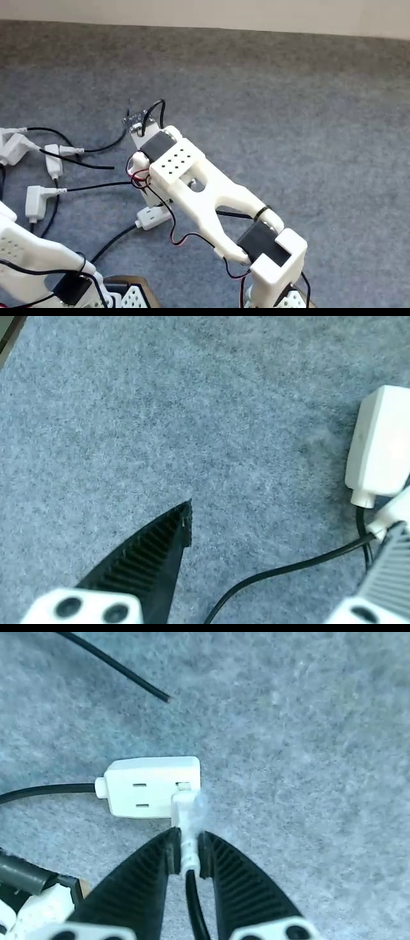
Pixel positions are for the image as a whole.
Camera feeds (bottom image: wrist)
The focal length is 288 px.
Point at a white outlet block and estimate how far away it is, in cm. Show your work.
Position in the image: (150, 786)
Edge pixels: (95, 789), (200, 786)
Span in the image = √((200 − 95)² + (789 − 786)²) = 105 px
True span ≈ 5.7 cm
Distance = focal length × true span / span in the image = 288 × 5.7 / 105 = 15.6 cm
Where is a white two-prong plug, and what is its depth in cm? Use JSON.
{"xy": [186, 815], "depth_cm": 13.2}
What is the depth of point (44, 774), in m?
0.161
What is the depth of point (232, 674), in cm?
13.8
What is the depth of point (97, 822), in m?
0.177
